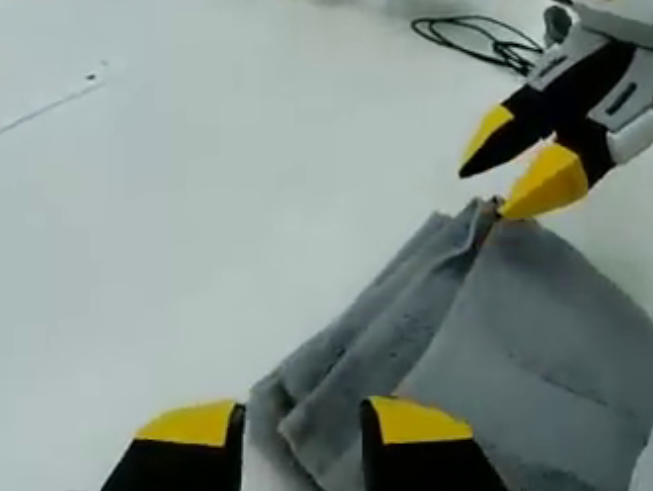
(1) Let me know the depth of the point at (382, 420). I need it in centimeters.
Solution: It's about 9.7 cm away.
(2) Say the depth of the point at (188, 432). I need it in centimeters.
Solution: That's 8.6 cm.
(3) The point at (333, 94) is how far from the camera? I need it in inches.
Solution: About 15.5 in.
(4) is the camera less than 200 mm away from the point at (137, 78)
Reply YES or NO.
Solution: NO
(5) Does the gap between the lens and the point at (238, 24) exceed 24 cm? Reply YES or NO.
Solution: YES
